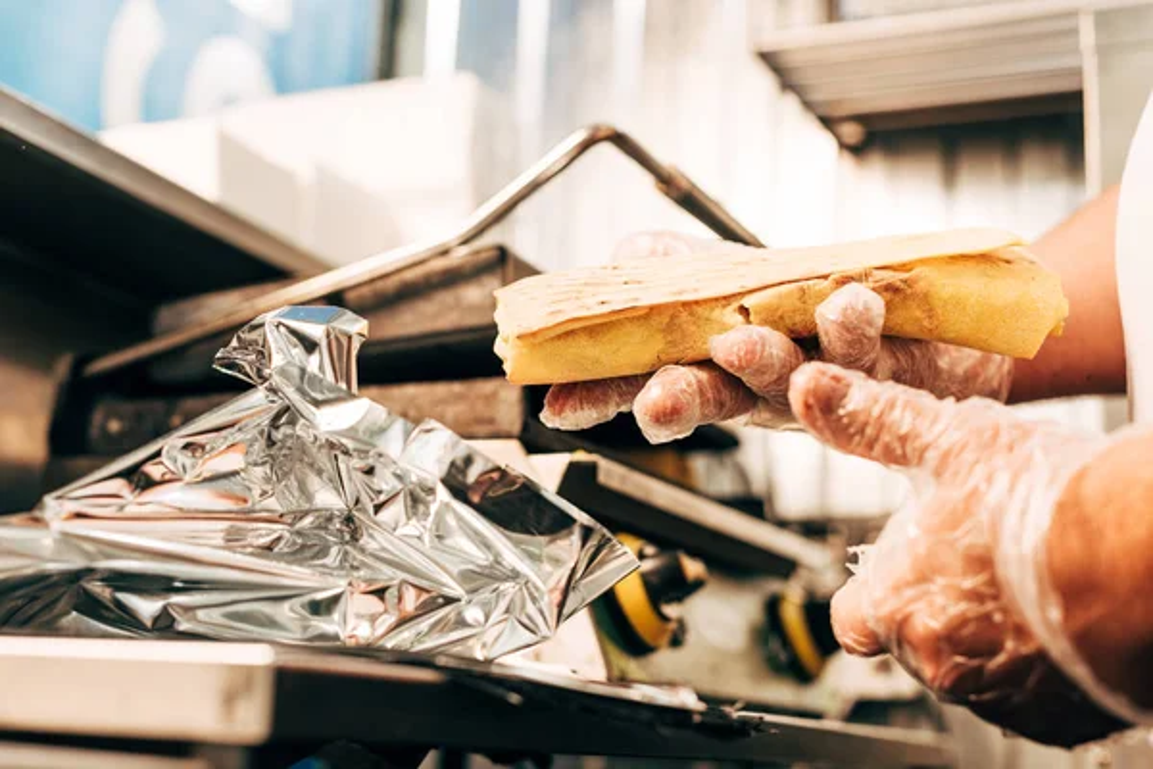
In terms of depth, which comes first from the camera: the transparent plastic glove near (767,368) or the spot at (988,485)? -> The spot at (988,485).
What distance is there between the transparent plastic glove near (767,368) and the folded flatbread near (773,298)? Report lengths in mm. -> 27 millimetres.
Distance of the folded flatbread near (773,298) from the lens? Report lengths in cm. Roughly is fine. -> 59 centimetres.
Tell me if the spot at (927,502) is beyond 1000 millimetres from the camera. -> No.
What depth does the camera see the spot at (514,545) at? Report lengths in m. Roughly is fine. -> 0.60 metres.
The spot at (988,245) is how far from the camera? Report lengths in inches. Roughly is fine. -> 23 inches.
